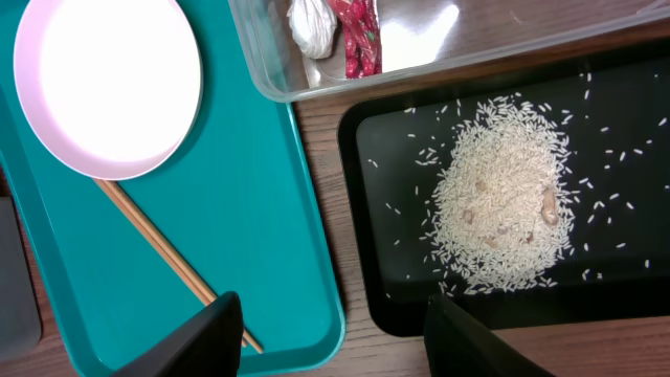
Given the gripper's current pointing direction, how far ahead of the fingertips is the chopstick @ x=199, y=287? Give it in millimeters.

186 millimeters

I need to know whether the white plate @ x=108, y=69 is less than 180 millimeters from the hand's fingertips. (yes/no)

no

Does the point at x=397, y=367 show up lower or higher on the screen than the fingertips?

lower

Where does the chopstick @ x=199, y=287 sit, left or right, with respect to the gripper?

left

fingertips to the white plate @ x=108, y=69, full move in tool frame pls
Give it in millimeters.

210 millimeters left, 40 millimeters up, 257 millimeters forward

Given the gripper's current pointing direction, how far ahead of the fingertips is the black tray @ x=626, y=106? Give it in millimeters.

185 millimeters

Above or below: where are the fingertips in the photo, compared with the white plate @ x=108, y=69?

below

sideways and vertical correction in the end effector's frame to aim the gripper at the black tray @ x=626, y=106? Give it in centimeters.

22.0 centimeters right, 2.1 centimeters up

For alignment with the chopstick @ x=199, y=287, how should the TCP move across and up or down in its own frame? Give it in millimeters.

130 millimeters left, 155 millimeters down

